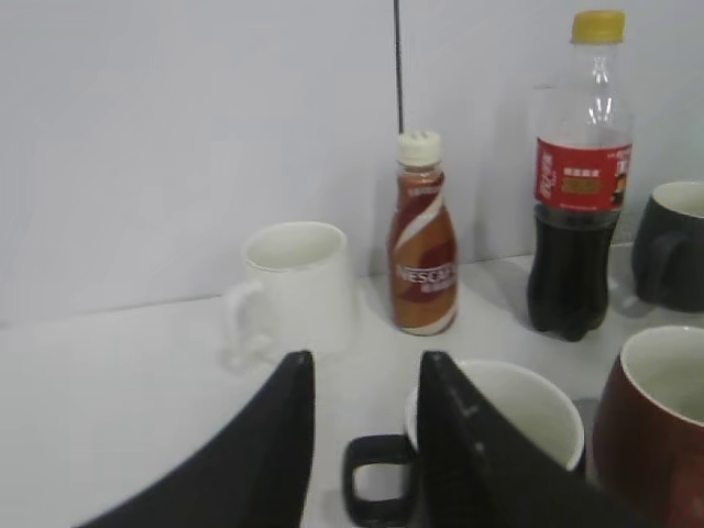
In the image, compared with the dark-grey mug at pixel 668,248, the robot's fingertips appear lower.
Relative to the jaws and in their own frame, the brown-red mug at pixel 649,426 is 13.6 cm to the right, 9.8 cm down and 10.8 cm forward.
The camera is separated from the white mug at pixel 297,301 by 39.2 cm.
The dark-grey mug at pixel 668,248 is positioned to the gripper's right.
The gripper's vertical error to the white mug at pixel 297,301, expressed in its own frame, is 10.6 cm down.
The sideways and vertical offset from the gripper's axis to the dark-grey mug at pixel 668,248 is 23.5 cm to the right and 7.7 cm down.
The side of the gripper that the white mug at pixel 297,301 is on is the left.
